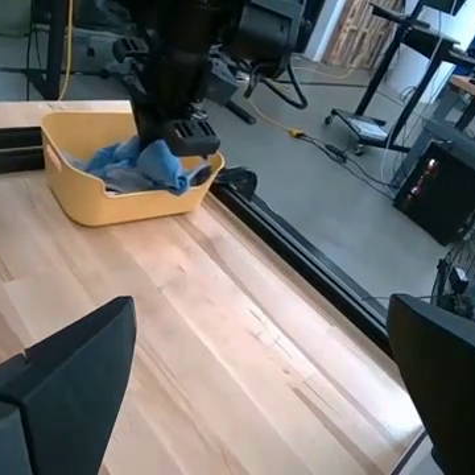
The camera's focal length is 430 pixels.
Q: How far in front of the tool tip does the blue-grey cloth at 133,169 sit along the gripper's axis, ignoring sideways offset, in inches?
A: 16.8 inches forward.
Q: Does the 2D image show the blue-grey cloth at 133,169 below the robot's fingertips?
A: No.
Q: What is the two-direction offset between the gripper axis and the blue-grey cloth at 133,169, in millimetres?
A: Move the gripper 129 millimetres to the left and 51 millimetres down.
